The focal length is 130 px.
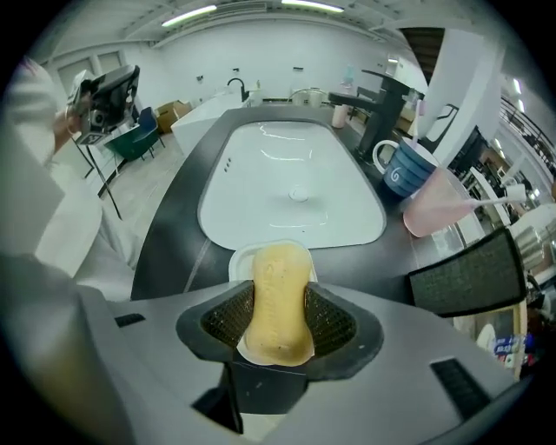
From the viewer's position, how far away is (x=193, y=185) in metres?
0.199

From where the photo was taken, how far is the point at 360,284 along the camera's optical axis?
0.396 ft

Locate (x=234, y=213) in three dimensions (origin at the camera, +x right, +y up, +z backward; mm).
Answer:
(-60, 6, -172)

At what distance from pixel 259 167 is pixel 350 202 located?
0.169 m

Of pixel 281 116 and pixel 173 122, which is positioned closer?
pixel 281 116

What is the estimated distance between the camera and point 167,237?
14.7 cm

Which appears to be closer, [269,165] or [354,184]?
[354,184]

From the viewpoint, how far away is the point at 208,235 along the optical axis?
151mm

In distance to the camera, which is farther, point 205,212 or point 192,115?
point 192,115

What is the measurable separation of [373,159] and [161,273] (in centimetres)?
37.0

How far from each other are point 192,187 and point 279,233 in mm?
176

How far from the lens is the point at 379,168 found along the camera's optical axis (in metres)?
0.196

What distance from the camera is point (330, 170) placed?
0.228 m

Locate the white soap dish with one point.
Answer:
[235,255]

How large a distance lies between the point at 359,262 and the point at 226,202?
190 millimetres

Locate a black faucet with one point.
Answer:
(385, 102)

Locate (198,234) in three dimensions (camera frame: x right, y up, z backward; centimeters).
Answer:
(-10.3, -2.1, -15.2)

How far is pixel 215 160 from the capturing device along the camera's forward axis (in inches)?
9.43

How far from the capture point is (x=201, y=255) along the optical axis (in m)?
0.138
